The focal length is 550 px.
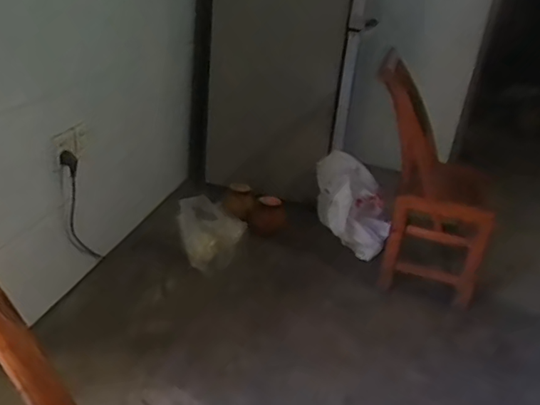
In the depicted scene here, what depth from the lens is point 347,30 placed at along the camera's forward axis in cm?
181.9

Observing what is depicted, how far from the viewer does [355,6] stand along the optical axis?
1764mm

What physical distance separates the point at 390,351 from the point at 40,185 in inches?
45.01

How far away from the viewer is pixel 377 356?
151.1 cm

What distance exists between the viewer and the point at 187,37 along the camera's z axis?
190.1cm

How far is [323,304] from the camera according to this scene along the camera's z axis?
5.468ft

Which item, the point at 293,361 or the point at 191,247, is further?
the point at 191,247

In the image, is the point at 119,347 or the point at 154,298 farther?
the point at 154,298

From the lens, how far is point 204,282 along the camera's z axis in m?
1.640

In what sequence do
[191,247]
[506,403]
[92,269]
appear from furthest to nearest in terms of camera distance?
[191,247], [92,269], [506,403]

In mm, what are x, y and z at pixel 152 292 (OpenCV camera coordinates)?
(-338, 260, 1576)

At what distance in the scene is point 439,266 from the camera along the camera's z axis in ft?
5.305

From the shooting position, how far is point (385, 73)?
1.483 m

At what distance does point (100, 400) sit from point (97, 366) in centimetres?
12.9

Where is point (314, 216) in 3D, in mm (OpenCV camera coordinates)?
(170, 53, 2081)

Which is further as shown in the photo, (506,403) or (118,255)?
(118,255)

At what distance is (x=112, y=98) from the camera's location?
5.493 feet

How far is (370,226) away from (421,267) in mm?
251

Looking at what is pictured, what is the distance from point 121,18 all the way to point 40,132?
444 mm

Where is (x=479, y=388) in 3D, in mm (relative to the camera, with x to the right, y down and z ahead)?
(531, 471, 1386)

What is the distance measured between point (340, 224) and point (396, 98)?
1.572 ft

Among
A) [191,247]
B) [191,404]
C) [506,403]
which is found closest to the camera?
[191,404]

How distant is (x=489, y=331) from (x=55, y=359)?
1.156 metres
